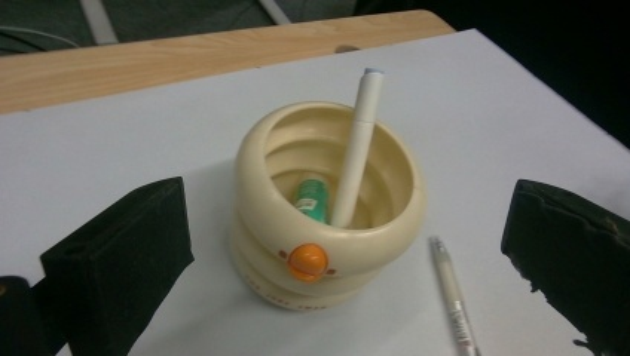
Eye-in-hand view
What's the 3D distance the white pen at (357, 144) to the surface at (586, 257)? Round it.
Answer:
12 cm.
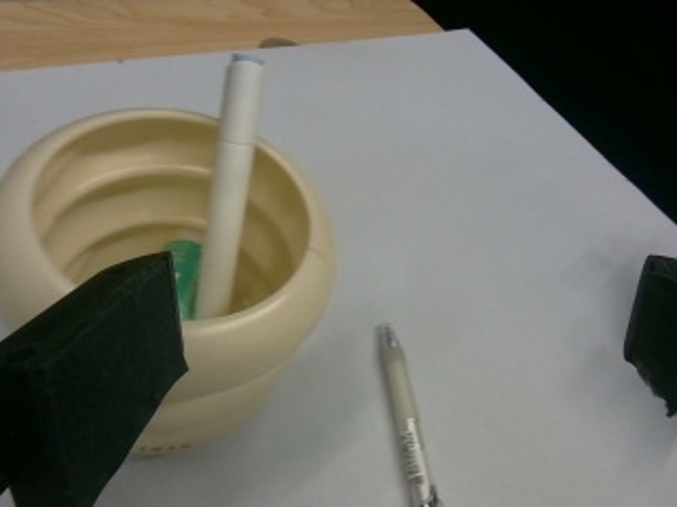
What's the 3D distance the surface at (233, 138) to the cup at (206, 366)? Round it.
Answer:
7 cm.
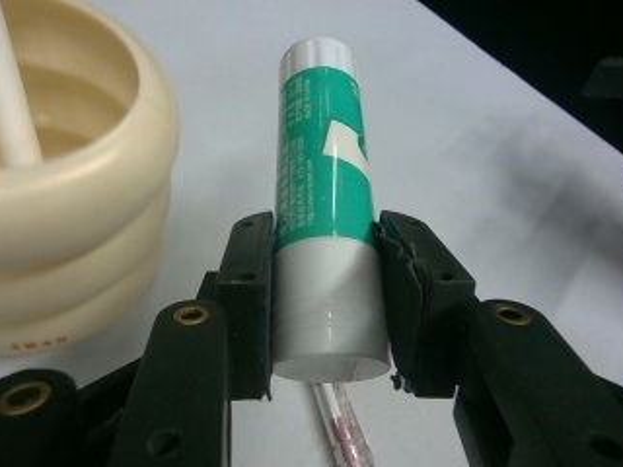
What's the 3D distance the green-and-white glue stick at (324, 195) to the surface at (604, 222)? Round it.
Answer:
36 cm.
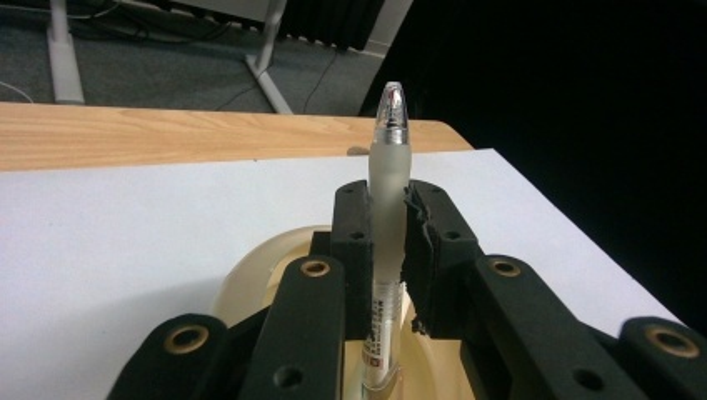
What's the 3D distance the frosted white pen at (387, 200) to the surface at (37, 50)? Round it.
Answer:
164 cm.
